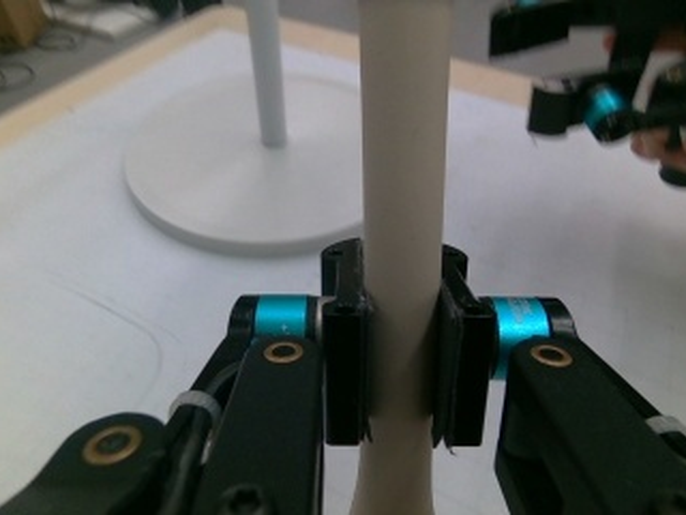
### What's the distance from my viewpoint to the point at [82, 320]?
(A) 64 mm
(B) 100 mm
(C) 244 mm
(D) 156 mm
C

### Now find how far the point at [423, 249] is from the point at [669, 305].
(A) 261 mm
(B) 181 mm
A

### How far does the point at [399, 271] lie from the point of view of this shot?
(A) 234 mm
(B) 40 mm
(C) 130 mm
(D) 72 mm
D

### How far away does the point at [333, 222] sit from the point where this was shot?
(A) 282 mm
(B) 175 mm
A

